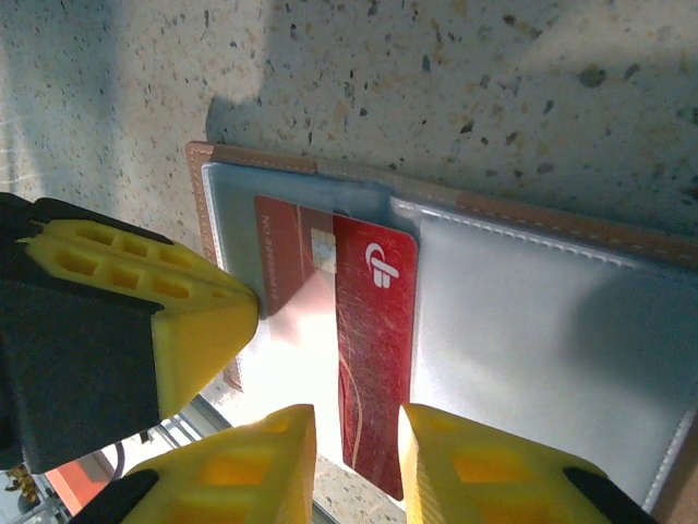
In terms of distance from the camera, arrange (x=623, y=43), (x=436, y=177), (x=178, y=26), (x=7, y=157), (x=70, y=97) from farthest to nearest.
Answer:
1. (x=7, y=157)
2. (x=70, y=97)
3. (x=178, y=26)
4. (x=436, y=177)
5. (x=623, y=43)

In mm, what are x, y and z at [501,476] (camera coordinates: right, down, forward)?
(25, 35, 70)

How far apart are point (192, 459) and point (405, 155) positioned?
0.239ft

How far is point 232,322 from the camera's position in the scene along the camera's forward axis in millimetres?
127

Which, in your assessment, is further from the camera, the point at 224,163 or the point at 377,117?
the point at 224,163

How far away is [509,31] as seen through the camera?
0.241 ft

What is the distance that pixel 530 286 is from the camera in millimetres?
81

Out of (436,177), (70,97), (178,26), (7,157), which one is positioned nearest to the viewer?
(436,177)

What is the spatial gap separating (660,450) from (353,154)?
88 mm

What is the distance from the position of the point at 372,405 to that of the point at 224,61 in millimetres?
108

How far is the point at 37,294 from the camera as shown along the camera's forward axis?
91mm

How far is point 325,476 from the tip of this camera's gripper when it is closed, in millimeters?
101

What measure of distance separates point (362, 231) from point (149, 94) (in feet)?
0.36

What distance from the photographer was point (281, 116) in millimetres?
117

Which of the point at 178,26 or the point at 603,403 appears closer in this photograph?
the point at 603,403

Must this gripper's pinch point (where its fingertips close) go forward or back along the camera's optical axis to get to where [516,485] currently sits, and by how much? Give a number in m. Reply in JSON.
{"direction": "back", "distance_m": 0.034}

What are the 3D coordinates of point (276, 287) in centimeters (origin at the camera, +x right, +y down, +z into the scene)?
(-2.3, 0.7, 13.2)

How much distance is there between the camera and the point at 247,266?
13.8 centimetres

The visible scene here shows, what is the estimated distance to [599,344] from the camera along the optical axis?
0.253 ft

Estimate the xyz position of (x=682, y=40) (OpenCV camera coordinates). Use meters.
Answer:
(0.047, -0.032, 0.060)

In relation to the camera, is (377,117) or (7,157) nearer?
(377,117)

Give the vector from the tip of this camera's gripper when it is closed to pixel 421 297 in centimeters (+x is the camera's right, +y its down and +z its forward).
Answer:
(1.5, -2.8, 0.5)

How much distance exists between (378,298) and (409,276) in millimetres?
12

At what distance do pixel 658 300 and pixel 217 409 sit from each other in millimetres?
213

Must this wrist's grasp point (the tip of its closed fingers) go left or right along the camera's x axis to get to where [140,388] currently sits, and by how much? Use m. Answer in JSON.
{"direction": "left", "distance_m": 0.056}

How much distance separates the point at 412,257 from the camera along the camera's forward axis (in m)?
0.10

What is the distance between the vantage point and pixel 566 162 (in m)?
0.08
